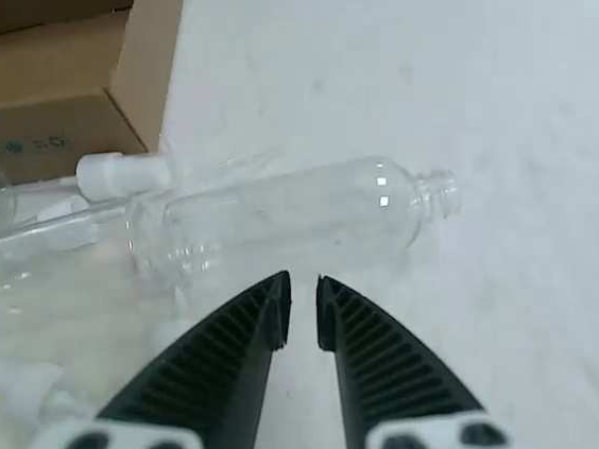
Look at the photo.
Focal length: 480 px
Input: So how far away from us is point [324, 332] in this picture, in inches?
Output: ~5.0 inches
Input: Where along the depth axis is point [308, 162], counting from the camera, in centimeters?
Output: ~25.9 centimeters
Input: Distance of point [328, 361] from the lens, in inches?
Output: ~8.1 inches
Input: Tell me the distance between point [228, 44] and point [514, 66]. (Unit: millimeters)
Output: ~187 millimeters
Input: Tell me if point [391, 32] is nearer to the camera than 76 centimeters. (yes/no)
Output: Yes
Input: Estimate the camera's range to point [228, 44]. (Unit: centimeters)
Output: ~33.3 centimeters
